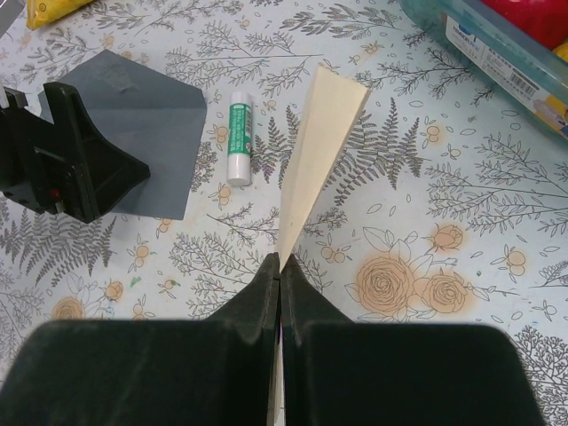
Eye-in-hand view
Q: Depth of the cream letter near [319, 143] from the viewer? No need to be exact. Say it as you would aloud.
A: Twelve centimetres
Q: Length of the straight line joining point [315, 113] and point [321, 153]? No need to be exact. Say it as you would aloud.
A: Two centimetres
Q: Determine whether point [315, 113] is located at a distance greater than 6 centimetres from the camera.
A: Yes
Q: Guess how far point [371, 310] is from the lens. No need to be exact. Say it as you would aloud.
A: Twenty-five centimetres
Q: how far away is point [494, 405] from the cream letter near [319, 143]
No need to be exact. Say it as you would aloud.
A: Ten centimetres
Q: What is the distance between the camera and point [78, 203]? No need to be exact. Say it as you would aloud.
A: Twenty-six centimetres
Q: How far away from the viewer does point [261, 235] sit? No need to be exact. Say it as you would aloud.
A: Twenty-nine centimetres
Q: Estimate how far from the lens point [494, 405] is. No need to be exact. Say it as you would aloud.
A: Three centimetres
